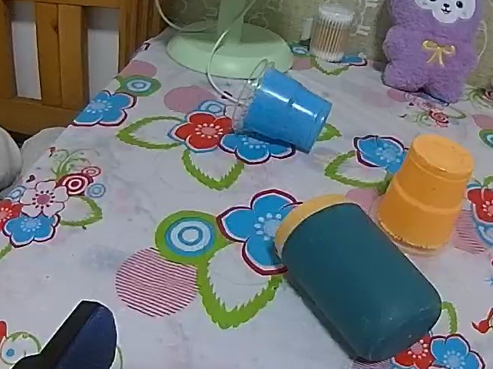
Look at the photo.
<question>Is the blue cup at (276, 109) more than 0.2 metres in width? (Y/N)</question>
<answer>N.</answer>
<question>Across the image, toward the blue cup at (276, 109), which way does the orange cup at (421, 205) need to go? Left or right?</question>
<answer>Left.</answer>
<question>Moving the orange cup at (421, 205) toward the blue cup at (276, 109): up or down, as seen in the picture?</question>
<answer>Up.</answer>
